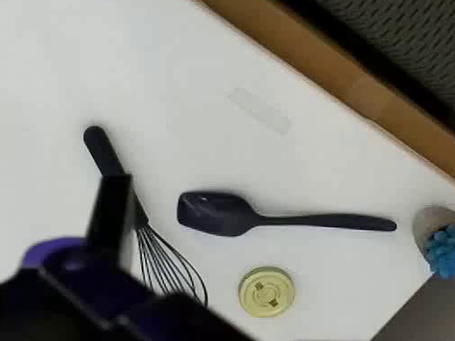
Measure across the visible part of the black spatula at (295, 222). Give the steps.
Real size ≈ 22.0 cm
Edge pixels: (176, 208), (361, 231)
Size in the image = √((361 - 176)² + (231 - 208)²) = 186 px
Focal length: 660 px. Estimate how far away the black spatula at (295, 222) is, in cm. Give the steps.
Depth = focal length × real size / size in the image = 660 × 22.0 / 186 = 78.1 cm
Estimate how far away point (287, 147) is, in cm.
72.4
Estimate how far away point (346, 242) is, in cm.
77.6
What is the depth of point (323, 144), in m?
0.726
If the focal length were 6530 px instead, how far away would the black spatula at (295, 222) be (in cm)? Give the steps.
Depth = focal length × real size / size in the image = 6530 × 22.0 / 186 = 772.4 cm
